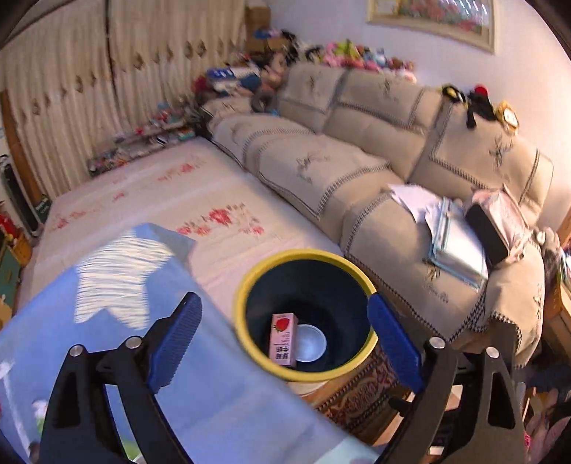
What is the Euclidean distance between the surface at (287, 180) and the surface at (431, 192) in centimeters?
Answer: ~79.0 cm
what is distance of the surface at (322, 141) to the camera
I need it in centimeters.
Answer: ~131.8 cm
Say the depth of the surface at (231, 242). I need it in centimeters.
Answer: ~107.6 cm
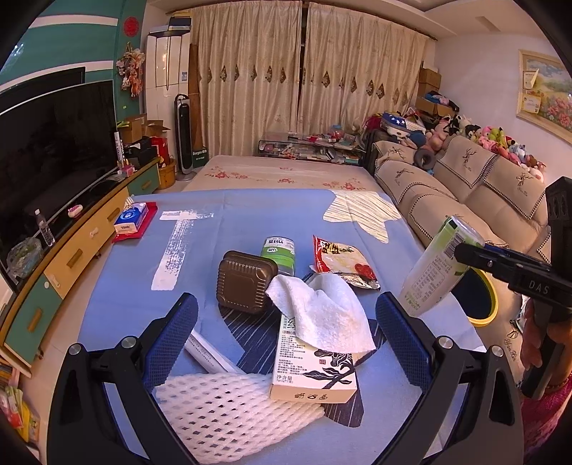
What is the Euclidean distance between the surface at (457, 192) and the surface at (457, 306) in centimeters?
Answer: ~176.4 cm
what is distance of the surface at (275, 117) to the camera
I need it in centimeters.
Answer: ~256.5 cm
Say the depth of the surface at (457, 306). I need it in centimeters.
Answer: ~27.8 cm
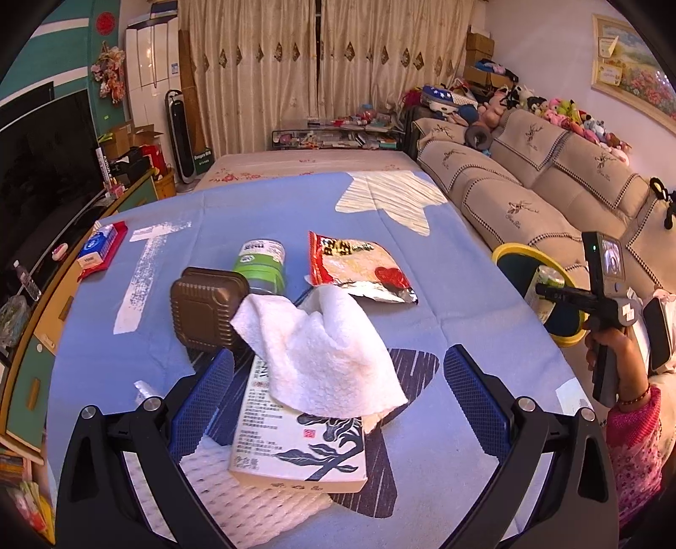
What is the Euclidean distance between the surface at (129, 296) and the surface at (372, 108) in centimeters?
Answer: ~286.3 cm
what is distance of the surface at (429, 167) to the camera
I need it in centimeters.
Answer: ~175.1 cm
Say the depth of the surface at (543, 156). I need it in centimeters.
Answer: ~121.0 cm
